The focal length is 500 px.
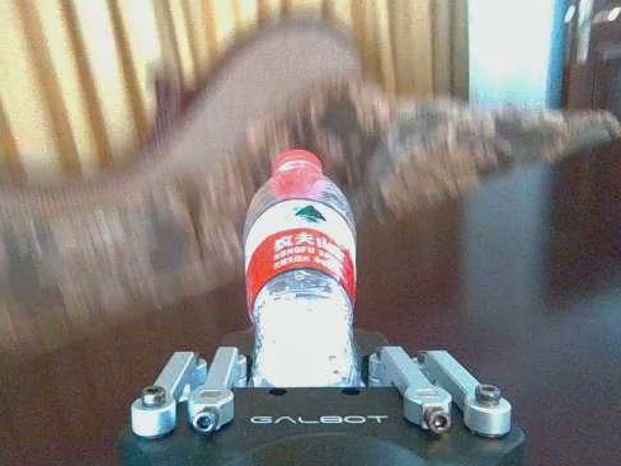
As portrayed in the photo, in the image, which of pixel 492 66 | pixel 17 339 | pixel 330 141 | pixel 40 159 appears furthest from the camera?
pixel 492 66

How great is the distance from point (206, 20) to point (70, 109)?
682mm

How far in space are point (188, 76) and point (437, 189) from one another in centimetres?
125.7

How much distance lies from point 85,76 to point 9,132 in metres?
0.348

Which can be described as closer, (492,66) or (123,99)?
(123,99)

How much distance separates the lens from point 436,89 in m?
2.797

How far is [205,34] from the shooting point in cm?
209.1

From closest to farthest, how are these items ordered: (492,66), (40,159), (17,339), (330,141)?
(17,339)
(330,141)
(40,159)
(492,66)

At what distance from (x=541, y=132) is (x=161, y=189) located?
3.430 feet

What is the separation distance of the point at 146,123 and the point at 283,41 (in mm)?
662

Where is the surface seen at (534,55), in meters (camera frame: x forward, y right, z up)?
(2.082, 0.907, 0.725)

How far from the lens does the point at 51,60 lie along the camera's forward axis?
176.8 cm

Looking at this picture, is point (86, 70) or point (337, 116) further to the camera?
point (86, 70)

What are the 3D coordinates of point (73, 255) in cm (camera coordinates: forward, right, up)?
(125.0, -61.3, -5.9)

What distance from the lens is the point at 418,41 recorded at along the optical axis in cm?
267.7

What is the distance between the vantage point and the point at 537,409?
28.2 centimetres

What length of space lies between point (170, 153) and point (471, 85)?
152.0 cm

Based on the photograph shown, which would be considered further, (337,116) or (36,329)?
(337,116)

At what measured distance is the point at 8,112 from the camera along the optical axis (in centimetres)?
173.9

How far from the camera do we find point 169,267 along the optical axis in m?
1.372

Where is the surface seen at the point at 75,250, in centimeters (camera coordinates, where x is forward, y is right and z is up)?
(125.6, -60.9, -4.6)

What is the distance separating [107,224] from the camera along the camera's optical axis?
1343mm

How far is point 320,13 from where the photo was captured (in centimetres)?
225.0
